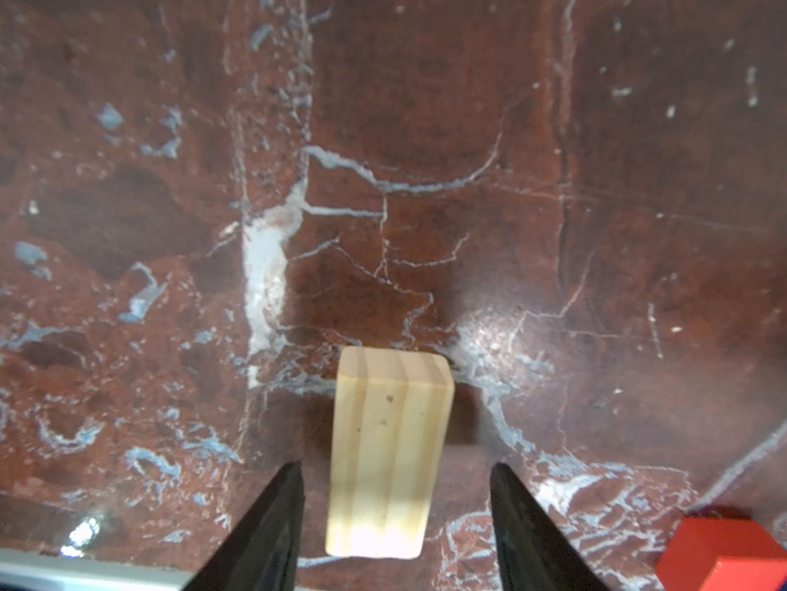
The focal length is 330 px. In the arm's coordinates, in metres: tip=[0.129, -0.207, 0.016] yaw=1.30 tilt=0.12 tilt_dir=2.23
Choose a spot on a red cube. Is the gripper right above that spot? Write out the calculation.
Red cube: at (721, 555)
Where the gripper would land: (397, 487)
Error right in the image ≈ 0.112 m
Error up in the image ≈ -0.038 m
Image right, in the arm's axes = (cos(yaw), sin(yaw)) = (cos(1.30), sin(1.30)) = (0.267, 0.964)
Image up, in the arm's axes = (-sin(yaw), cos(yaw)) = (-0.964, 0.267)
Move = error right · image right + error up · image up = 0.112 · (0.267, 0.964) + (-0.038) · (-0.964, 0.267) = (0.067, 0.098) m
Goal = tip + move = (0.129, -0.207) + (0.067, 0.098) = (0.196, -0.109) m
Distance to move = √(0.067² + 0.098²) = 0.119 m
Lined up (within 0.02 m)? 0.119 ≥ 0.02, so no
